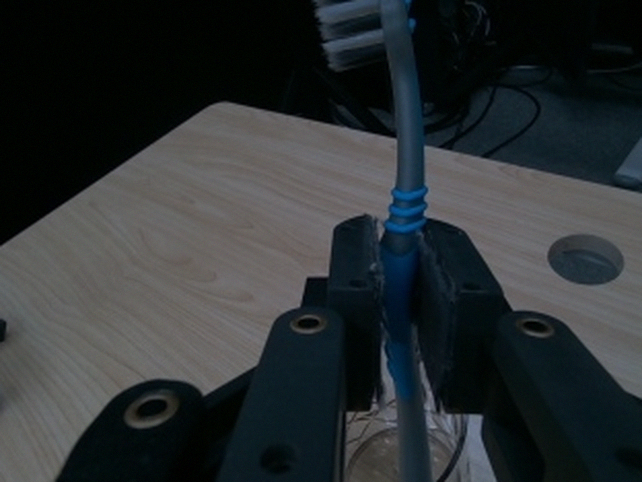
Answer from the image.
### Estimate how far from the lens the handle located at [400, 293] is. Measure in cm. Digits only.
9.8

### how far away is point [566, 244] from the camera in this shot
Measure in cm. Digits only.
32.9

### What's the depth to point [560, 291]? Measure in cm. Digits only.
29.4

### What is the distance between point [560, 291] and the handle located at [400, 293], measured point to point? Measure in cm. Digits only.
24.7

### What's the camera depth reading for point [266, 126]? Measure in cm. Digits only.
58.0

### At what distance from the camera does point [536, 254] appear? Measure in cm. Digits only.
32.2

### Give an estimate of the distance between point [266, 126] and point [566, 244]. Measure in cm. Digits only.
39.0

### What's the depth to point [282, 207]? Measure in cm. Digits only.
44.9

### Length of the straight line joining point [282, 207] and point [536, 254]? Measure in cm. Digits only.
23.9

